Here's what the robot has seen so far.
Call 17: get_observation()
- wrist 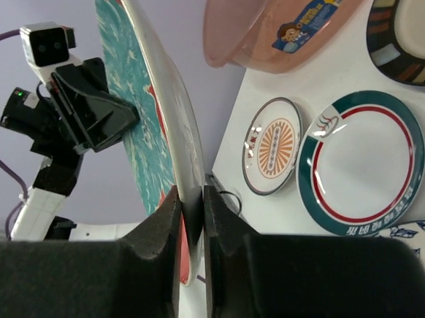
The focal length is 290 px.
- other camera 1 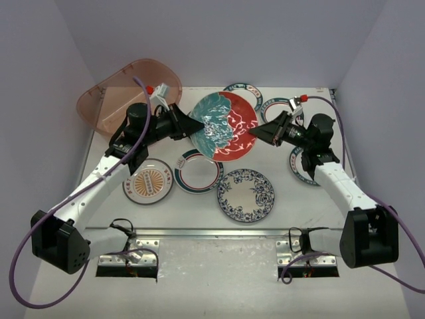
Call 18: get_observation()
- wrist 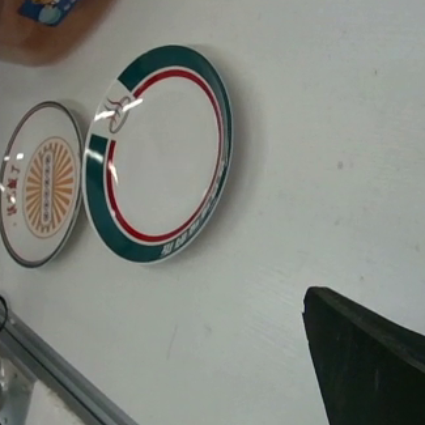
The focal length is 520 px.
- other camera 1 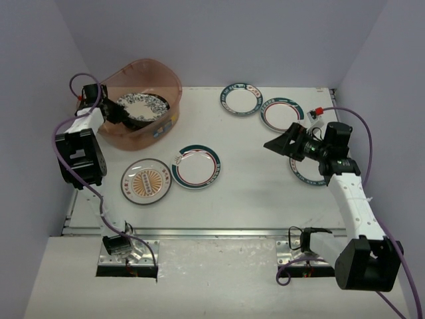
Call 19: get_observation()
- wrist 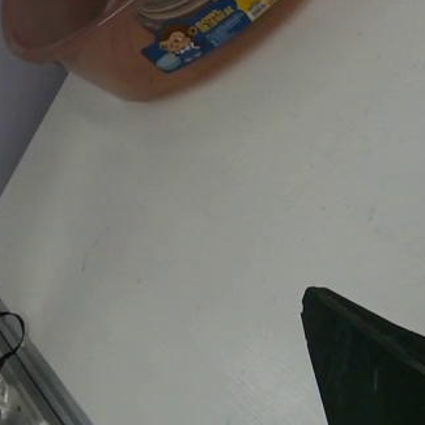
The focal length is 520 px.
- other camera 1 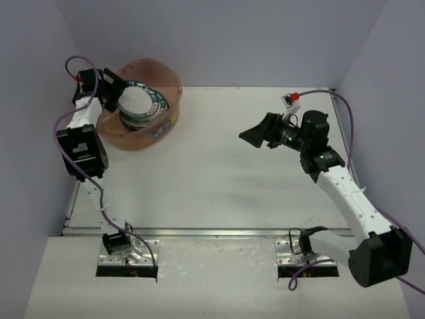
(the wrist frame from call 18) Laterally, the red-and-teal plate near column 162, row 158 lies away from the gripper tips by 1.3 centimetres right.
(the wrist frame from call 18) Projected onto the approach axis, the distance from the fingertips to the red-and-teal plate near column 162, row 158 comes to 28.1 centimetres.
